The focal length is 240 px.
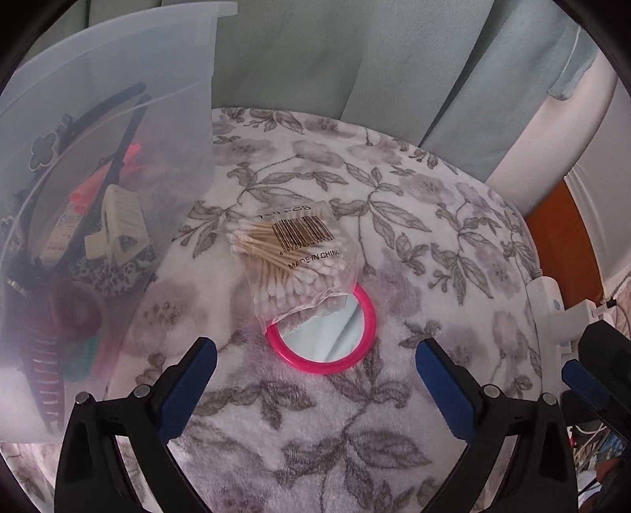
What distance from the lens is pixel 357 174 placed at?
0.26 meters

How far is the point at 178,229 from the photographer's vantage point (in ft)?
0.63

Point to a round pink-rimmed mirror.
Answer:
(323,336)

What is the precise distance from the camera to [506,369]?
0.541 feet

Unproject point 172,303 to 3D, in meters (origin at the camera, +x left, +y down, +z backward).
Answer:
(0.106, 0.025, -0.157)

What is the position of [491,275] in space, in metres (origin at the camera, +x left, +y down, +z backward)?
(-0.197, 0.006, -0.218)

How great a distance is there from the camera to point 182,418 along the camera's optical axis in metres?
0.07

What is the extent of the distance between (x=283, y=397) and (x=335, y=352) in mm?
47

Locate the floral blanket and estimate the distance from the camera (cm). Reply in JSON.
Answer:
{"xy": [414, 245], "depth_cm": 21.9}

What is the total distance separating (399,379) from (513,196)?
351mm

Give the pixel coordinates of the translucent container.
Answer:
[118, 130]

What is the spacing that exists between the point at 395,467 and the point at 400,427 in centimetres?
3.1

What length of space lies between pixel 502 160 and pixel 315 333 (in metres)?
0.34

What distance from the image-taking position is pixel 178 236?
18.8cm

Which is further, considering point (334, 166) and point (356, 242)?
point (334, 166)

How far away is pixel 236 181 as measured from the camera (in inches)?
9.00

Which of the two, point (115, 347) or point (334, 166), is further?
point (334, 166)

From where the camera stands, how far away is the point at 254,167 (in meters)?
0.24

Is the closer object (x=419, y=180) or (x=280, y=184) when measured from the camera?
(x=280, y=184)

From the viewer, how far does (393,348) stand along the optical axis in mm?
166
